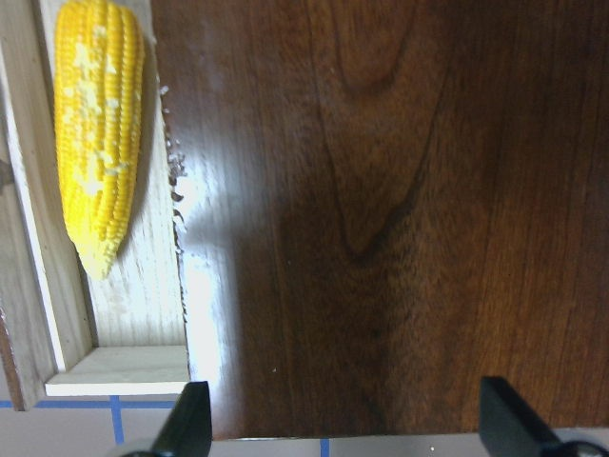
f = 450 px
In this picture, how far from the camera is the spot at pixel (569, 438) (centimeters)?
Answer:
25.6
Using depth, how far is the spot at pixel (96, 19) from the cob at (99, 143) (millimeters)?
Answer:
71
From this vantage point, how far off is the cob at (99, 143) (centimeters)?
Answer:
27.4
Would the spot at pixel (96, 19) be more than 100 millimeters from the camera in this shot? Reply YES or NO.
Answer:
YES
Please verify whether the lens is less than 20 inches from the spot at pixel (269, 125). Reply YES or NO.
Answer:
YES
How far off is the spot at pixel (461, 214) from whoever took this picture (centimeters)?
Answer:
22.8
